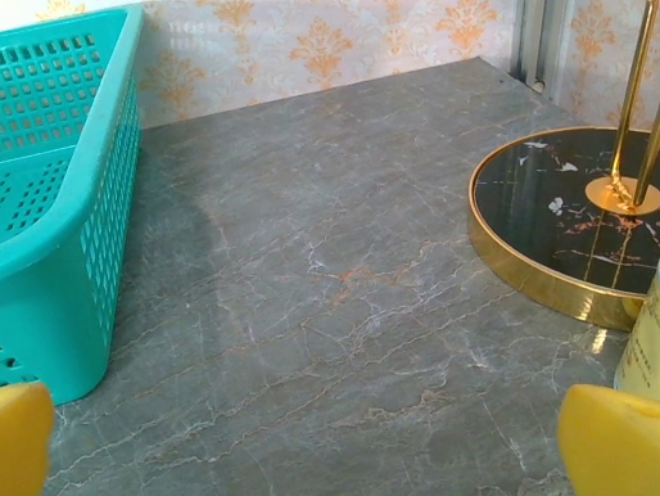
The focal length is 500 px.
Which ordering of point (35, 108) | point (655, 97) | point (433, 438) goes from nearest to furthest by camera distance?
point (433, 438)
point (655, 97)
point (35, 108)

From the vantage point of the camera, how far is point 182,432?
21.0 cm

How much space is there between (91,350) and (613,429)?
0.198m

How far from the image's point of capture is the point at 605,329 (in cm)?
22.7

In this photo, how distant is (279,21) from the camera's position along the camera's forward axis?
17.34 inches

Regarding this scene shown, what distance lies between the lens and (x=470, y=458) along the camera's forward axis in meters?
0.190

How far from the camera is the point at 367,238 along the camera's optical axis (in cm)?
29.5

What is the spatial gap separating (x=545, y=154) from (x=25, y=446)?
300mm

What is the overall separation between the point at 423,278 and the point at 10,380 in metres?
0.191

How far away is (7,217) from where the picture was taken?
35.2 cm

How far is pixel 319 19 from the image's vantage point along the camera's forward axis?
0.447 m

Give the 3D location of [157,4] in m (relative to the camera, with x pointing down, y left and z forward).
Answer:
(-0.209, 0.148, 0.411)

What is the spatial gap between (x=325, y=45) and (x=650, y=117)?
0.276 meters

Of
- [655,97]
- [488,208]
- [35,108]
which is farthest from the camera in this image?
[35,108]

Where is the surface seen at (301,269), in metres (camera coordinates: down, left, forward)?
(0.011, 0.016, 0.280)

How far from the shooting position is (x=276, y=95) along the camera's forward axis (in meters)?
0.481

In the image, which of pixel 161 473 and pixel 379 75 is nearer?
pixel 161 473

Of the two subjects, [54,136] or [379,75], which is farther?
[379,75]

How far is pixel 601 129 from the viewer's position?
32.0 cm

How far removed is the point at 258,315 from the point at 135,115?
238 mm

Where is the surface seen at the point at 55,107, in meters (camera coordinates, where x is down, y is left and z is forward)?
(-0.121, 0.236, 0.412)

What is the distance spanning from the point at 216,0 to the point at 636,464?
44.5 cm

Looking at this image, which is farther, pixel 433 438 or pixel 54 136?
pixel 54 136
